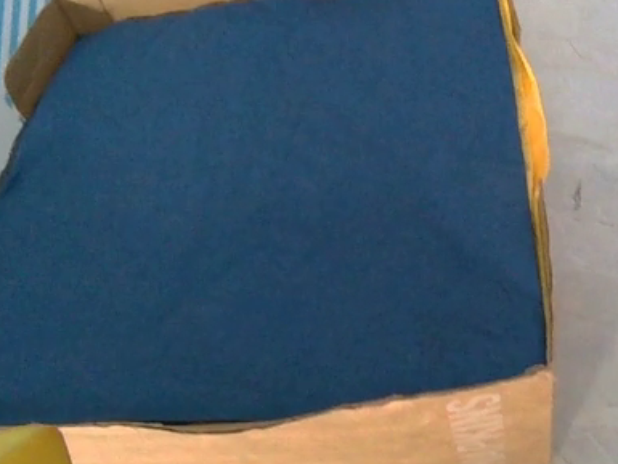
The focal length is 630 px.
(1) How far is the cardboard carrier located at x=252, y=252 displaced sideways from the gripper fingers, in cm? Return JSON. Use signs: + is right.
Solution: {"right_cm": -4.0}
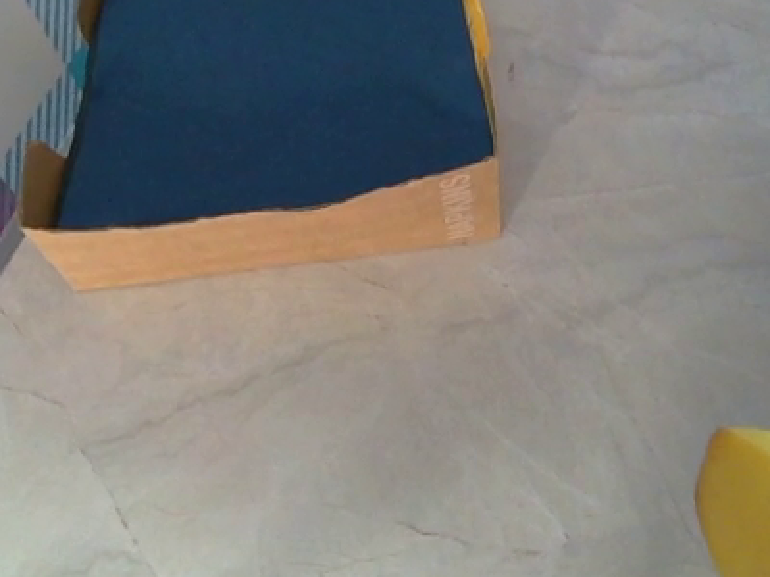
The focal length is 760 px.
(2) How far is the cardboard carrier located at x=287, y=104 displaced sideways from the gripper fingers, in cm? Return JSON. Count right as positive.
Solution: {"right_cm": -1.2}
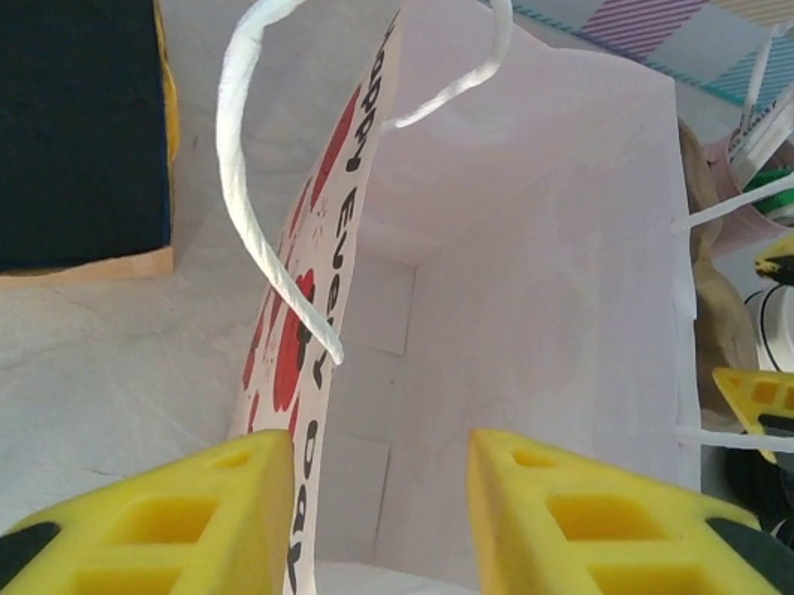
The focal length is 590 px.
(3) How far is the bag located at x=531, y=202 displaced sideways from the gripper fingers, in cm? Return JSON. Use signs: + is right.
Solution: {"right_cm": 8.1}
